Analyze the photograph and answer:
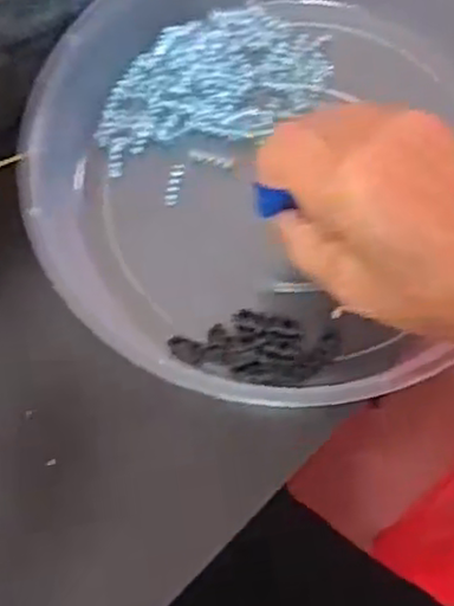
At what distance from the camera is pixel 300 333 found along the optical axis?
0.35 m

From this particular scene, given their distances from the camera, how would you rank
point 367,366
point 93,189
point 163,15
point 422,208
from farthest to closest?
point 163,15 > point 93,189 > point 367,366 > point 422,208

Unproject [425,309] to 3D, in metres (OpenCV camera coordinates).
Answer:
(0.069, 0.002, 0.268)

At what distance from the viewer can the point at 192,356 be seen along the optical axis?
1.131ft

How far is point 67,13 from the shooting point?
1.250ft

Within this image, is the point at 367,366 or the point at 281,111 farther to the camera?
the point at 281,111

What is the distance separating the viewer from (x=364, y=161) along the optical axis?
258 millimetres

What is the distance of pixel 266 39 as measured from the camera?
0.41 m

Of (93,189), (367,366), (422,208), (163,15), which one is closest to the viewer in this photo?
(422,208)

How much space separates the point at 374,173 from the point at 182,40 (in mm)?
182

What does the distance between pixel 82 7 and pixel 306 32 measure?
110mm

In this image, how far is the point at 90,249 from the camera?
370 millimetres

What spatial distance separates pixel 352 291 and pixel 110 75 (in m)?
0.19

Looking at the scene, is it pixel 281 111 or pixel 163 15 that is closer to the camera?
pixel 281 111

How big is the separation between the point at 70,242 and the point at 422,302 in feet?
0.55

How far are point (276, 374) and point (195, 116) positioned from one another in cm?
13.7

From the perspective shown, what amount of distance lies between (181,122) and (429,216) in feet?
0.57

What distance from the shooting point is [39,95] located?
0.37m

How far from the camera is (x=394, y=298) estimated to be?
0.895 feet

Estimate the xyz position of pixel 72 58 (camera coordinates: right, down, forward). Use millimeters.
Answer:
(-71, -113, 384)

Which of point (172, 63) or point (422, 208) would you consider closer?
point (422, 208)

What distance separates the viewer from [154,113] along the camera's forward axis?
0.40 metres

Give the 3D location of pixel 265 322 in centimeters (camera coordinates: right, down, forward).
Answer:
(1.7, 0.9, 34.9)
